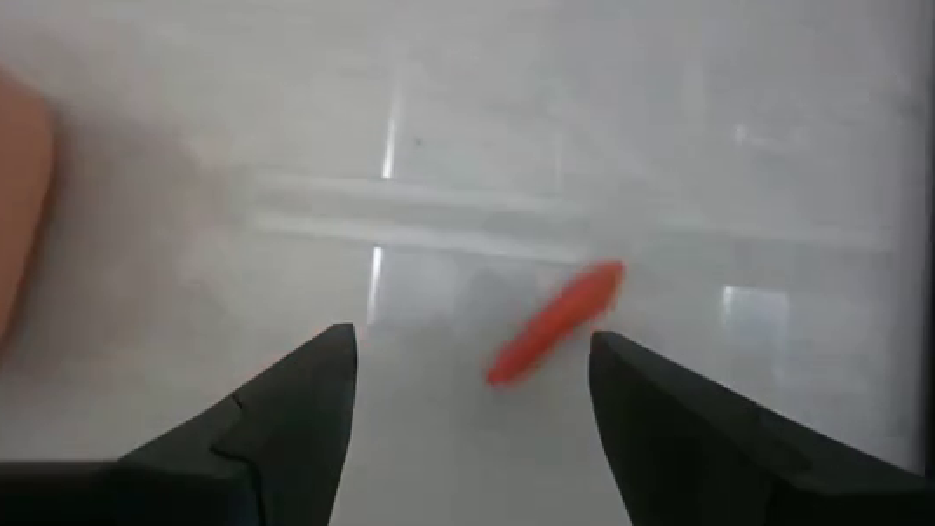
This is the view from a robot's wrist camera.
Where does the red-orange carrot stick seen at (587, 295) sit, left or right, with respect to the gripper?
right
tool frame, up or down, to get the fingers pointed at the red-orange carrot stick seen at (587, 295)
down
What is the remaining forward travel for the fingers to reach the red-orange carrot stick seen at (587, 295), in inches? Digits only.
3.0
